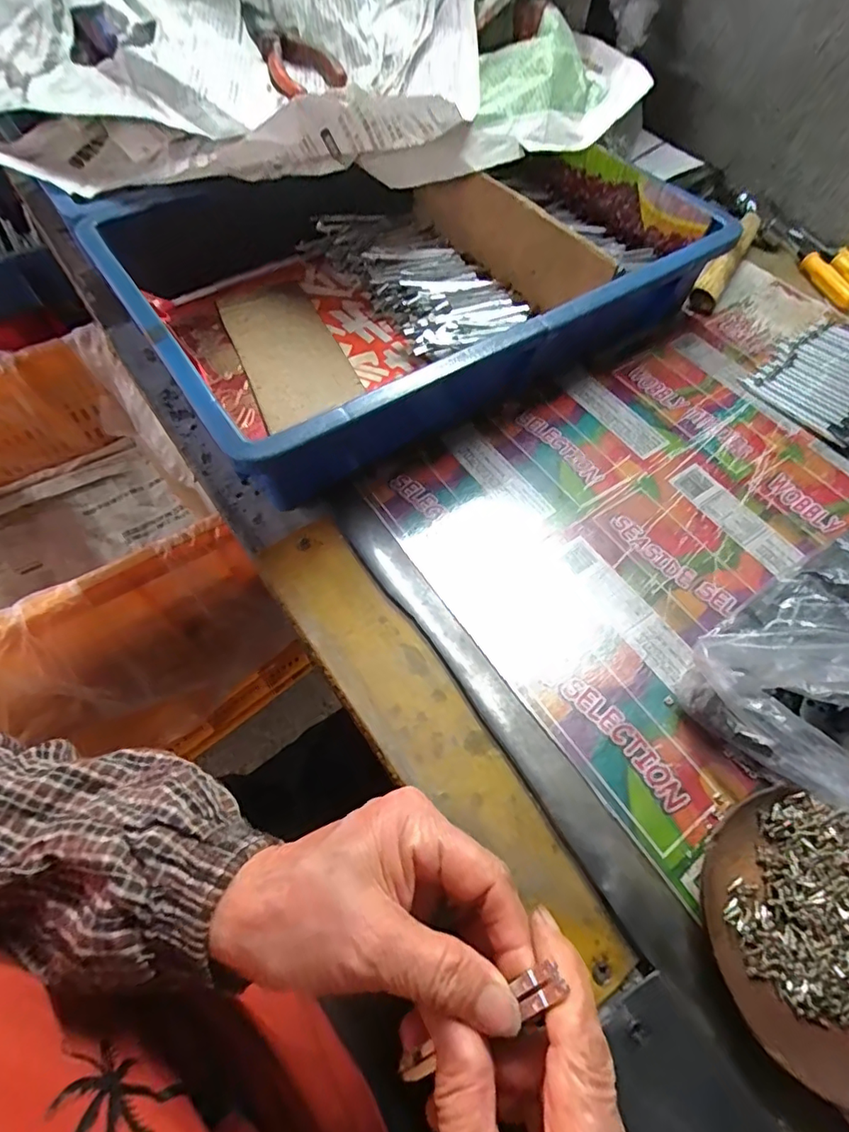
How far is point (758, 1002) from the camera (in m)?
0.225
